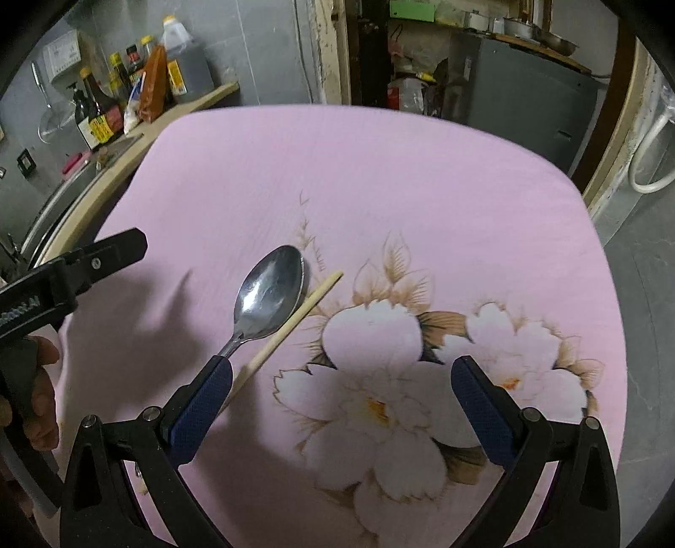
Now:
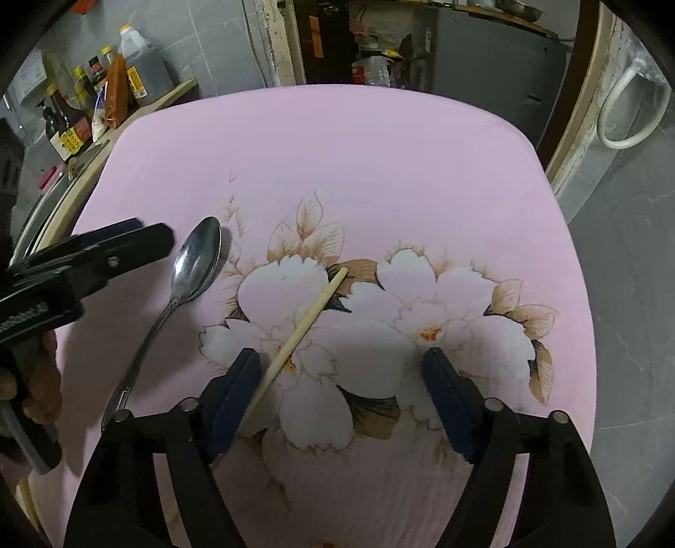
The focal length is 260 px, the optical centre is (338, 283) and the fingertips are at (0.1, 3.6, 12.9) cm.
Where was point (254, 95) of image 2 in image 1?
[315, 110]
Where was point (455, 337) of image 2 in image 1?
[530, 388]
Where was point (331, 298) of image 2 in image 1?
[424, 349]
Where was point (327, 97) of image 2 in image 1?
[390, 124]
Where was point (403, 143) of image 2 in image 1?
[471, 186]
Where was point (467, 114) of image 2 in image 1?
[522, 159]
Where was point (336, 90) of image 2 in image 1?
[398, 118]
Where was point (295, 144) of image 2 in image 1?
[365, 173]
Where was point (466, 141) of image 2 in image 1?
[527, 190]
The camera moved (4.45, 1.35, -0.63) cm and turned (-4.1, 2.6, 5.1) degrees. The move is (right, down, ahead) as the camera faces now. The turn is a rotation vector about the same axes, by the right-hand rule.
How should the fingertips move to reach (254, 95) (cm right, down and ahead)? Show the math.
Match in image 1: (315, 110)
Lens distortion: too large to triangulate
Depth by eye ≈ 21.2 cm
Right of the camera ≈ -9.1 cm
Down from the camera ≈ -20.3 cm
From the fingertips = (right, down, depth) - fingertips = (-9.1, -20.3, 21.2) - (0.1, 3.6, 12.9) = (-9.2, -23.9, 8.3) cm
Between the fingers? no
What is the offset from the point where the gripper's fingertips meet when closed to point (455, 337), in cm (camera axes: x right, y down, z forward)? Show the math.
Match in image 1: (530, 388)
Lens distortion: too large to triangulate
Depth by eye ≈ 11.8 cm
Right of the camera ≈ 5.8 cm
Down from the camera ≈ 2.7 cm
From the fingertips = (right, down, depth) - fingertips = (5.8, 2.7, 11.8) - (0.1, 3.6, 12.9) = (5.7, -0.9, -1.1) cm
Between the fingers? no
